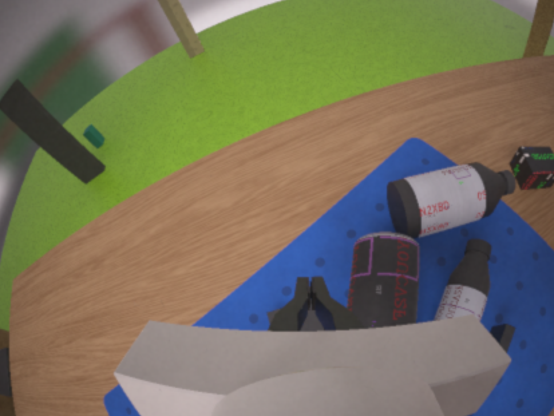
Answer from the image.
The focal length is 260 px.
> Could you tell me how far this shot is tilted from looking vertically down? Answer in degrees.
34
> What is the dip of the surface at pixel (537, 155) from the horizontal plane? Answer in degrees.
0
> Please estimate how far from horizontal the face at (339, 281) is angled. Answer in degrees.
0
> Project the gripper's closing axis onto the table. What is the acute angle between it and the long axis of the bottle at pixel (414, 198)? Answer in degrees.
9
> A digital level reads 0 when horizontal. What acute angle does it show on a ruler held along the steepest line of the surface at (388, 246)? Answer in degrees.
2
